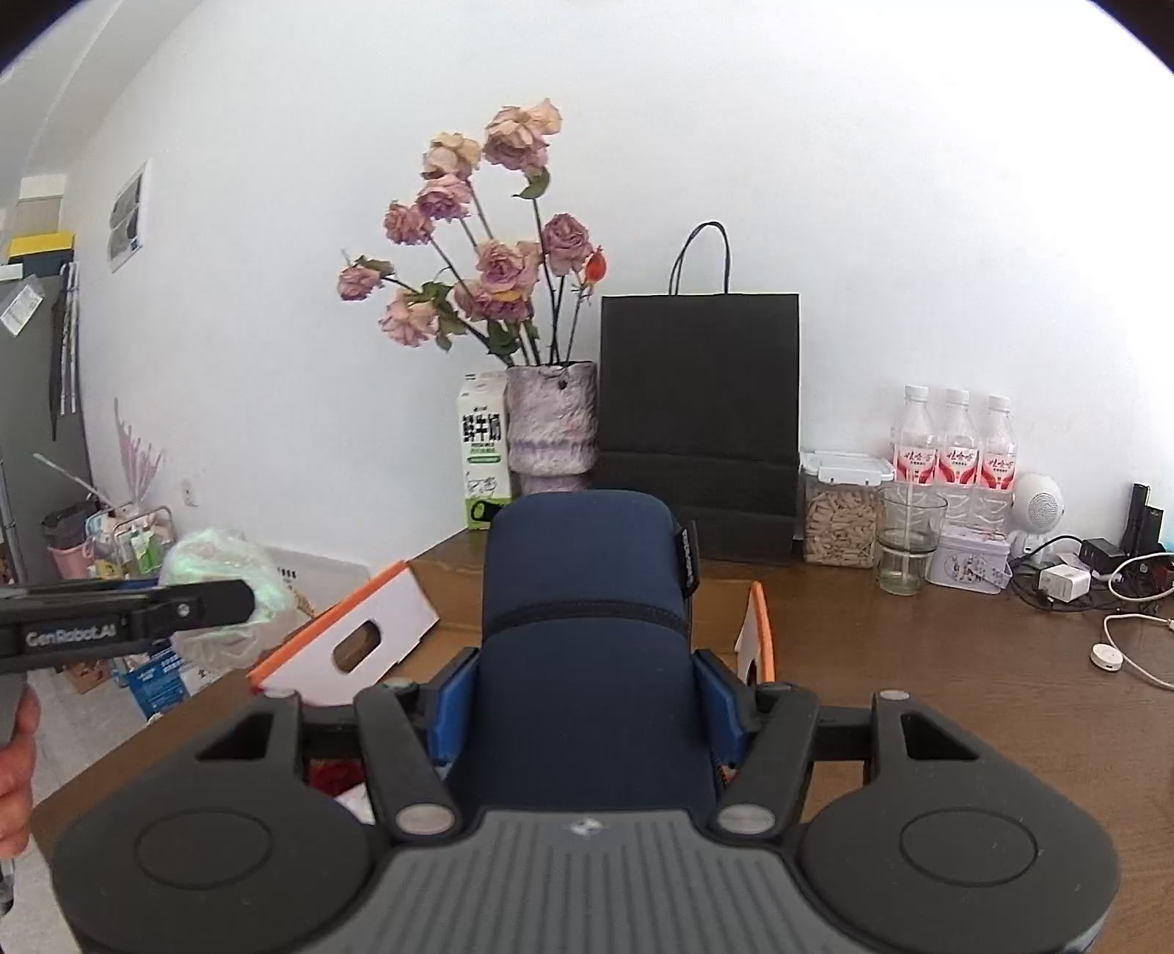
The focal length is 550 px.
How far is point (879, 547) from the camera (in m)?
0.567
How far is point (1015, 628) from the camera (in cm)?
44.0
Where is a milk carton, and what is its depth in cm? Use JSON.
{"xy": [483, 392], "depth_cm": 76.1}
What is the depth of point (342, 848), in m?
0.047
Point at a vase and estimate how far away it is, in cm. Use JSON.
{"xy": [552, 432], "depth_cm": 70.8}
